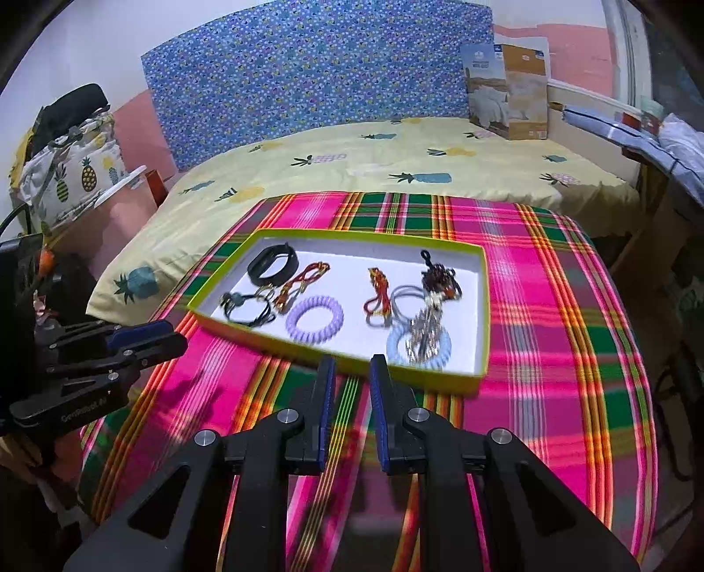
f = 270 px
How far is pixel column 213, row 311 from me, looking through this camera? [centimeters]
28.0 centimeters
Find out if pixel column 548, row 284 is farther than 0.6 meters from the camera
No
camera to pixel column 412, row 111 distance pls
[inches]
48.0 inches
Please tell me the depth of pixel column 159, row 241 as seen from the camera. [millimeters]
603 millimeters
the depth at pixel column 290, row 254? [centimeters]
30.9 centimeters
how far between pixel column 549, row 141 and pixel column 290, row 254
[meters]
1.491 meters
